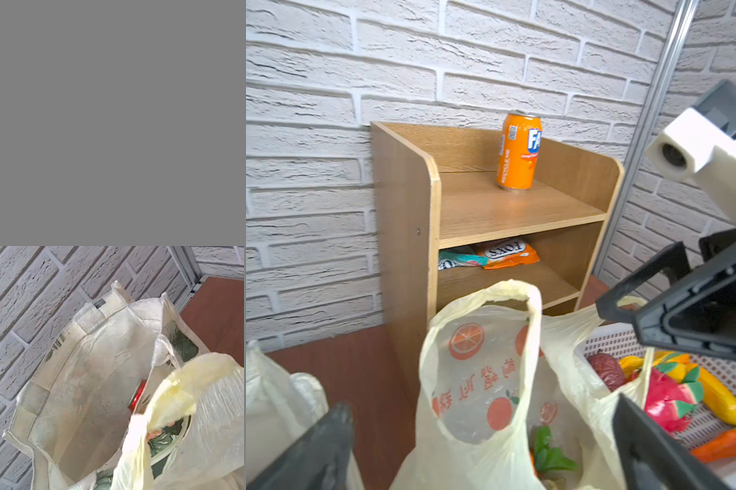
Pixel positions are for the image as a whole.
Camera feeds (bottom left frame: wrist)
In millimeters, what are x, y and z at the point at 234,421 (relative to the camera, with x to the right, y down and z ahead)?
(96, 44, 252)

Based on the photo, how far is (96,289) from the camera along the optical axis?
700 millimetres

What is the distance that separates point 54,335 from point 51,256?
0.475 ft

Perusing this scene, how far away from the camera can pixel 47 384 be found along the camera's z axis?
1.504ft

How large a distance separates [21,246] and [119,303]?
0.259m

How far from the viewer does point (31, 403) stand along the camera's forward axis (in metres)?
0.433

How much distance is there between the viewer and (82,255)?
2.170 ft

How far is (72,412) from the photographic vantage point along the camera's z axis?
0.476 meters

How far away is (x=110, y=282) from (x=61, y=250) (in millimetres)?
126

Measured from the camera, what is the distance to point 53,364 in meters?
0.470

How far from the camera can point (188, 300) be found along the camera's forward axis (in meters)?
0.791

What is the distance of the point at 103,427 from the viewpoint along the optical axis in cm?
52.8

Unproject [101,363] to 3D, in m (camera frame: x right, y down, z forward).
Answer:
(-0.032, -0.005, 0.506)

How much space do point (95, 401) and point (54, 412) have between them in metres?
0.082

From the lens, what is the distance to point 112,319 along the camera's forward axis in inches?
18.56

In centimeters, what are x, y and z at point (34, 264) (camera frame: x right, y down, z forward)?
(-16.3, -17.9, 61.5)

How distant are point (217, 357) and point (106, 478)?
0.181m
